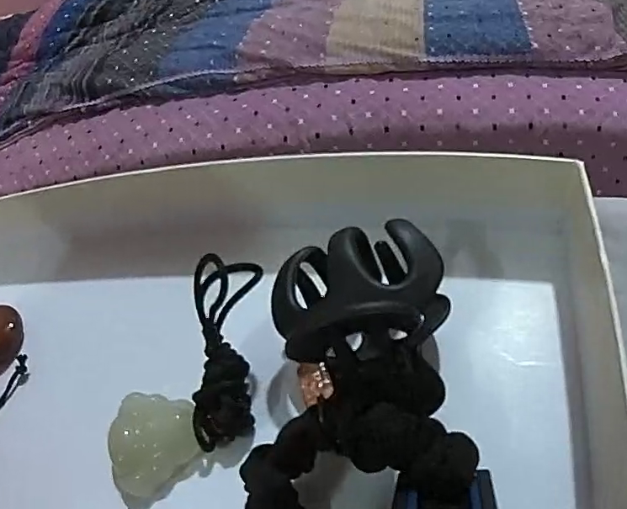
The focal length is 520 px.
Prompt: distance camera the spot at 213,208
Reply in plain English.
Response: The spot at 213,208 is at a depth of 7.2 inches.

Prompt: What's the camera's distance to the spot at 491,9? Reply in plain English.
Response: The camera sees the spot at 491,9 at a depth of 30.9 inches.

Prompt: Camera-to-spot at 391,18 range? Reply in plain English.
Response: The spot at 391,18 appears at a camera distance of 32.3 inches.

